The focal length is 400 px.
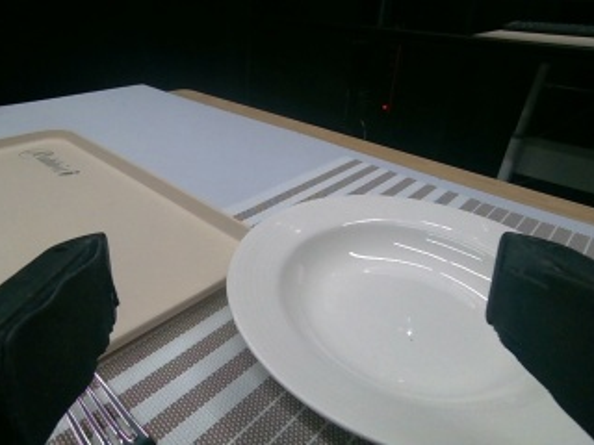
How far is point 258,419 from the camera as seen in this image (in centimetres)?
18.8

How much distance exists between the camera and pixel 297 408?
0.642 ft

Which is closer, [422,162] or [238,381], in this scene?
[238,381]

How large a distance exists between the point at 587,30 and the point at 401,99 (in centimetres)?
69.6

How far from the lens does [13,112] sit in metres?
0.57

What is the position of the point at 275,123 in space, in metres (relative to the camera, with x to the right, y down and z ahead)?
(-0.034, -0.153, 0.621)

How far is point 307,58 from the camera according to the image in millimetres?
1675

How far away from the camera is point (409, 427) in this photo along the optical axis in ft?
0.52

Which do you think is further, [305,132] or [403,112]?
[403,112]

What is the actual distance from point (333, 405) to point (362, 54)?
173.1 cm

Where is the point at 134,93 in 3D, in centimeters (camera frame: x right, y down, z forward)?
(-29.6, -23.5, 70.9)

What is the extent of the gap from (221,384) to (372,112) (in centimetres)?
185.1

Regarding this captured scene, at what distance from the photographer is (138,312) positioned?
239 millimetres

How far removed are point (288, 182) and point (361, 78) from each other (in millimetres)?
1458

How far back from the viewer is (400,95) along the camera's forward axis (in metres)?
1.82

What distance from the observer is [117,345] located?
0.683ft

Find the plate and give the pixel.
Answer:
(400, 306)
